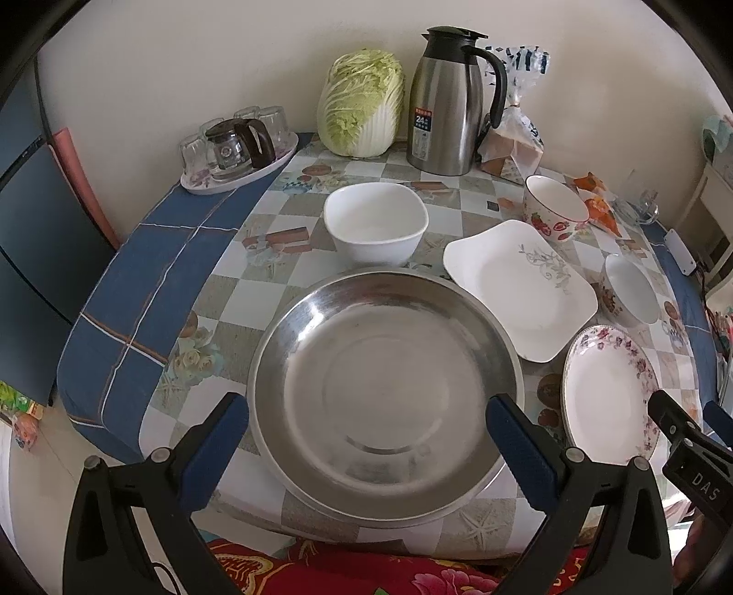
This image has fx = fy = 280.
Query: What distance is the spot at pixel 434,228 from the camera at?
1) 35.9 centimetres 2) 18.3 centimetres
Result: 1
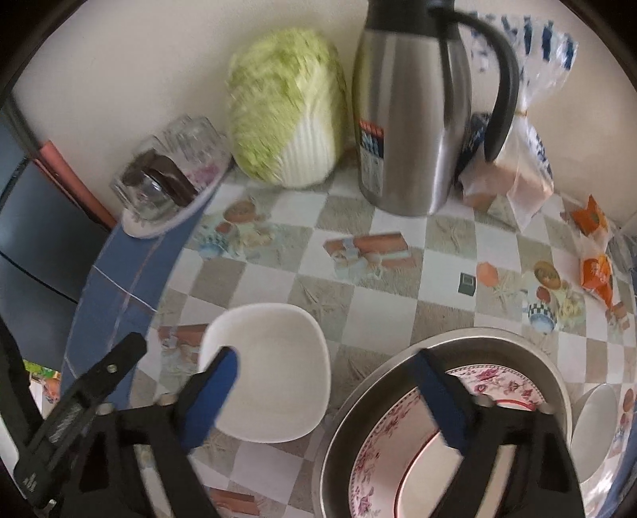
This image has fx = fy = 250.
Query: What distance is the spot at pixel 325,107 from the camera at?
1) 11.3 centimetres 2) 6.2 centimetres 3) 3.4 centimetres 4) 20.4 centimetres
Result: 4
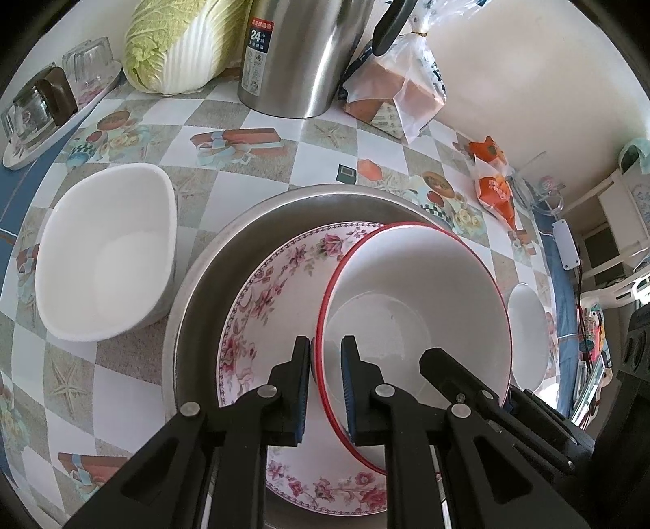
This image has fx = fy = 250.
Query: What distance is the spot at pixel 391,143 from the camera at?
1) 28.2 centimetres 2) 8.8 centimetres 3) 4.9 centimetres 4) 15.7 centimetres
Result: 1
